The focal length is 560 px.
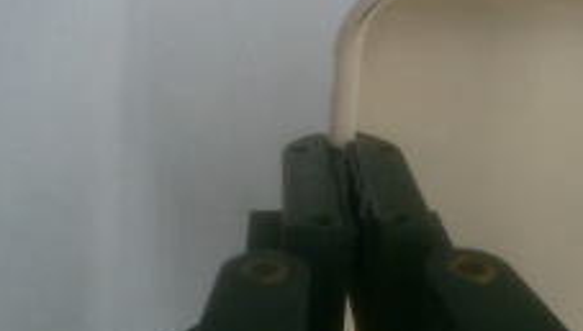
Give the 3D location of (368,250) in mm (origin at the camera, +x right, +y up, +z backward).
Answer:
(10, -11, -73)

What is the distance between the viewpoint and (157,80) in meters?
0.16

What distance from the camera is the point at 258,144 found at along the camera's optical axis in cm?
16.8

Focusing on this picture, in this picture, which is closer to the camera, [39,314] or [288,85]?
[39,314]

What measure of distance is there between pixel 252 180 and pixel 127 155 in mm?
37

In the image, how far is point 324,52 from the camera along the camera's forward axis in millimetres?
182

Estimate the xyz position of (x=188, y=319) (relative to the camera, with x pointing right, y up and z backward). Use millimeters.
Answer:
(-28, -42, -153)

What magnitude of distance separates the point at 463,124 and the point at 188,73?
91mm

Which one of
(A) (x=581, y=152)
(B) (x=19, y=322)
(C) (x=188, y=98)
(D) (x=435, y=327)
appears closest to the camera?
(D) (x=435, y=327)

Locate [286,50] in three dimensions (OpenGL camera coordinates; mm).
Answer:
(-2, 37, -175)

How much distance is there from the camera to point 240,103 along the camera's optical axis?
0.17 meters

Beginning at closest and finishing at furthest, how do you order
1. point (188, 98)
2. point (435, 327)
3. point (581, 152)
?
point (435, 327) < point (581, 152) < point (188, 98)

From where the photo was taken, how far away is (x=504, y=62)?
0.09m

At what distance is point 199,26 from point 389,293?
0.12 meters

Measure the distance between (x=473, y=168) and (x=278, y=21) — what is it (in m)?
0.10

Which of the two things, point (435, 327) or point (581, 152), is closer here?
point (435, 327)

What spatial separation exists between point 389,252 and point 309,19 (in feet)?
0.41

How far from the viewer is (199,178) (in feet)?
0.52

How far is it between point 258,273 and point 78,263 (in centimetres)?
9.2

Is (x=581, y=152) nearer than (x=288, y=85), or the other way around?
(x=581, y=152)

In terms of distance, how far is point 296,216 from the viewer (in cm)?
7.4

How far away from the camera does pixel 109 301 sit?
0.14 meters

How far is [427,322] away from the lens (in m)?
0.07
